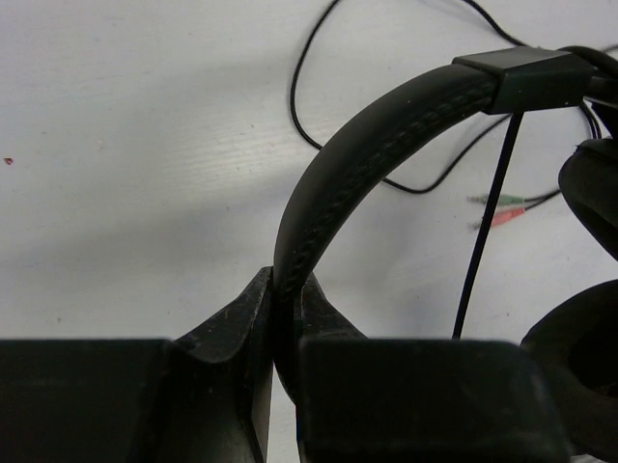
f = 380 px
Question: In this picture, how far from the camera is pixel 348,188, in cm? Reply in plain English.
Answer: The camera is separated from pixel 348,188 by 9.8 cm.

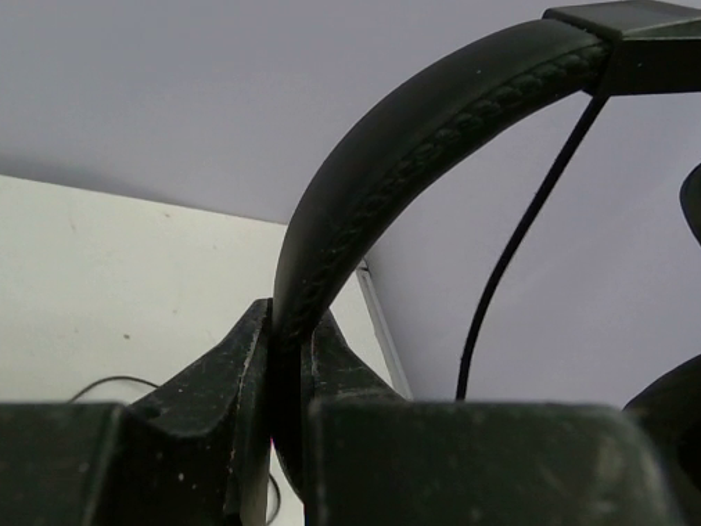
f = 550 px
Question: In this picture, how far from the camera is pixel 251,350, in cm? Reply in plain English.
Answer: The camera is separated from pixel 251,350 by 10.3 cm.

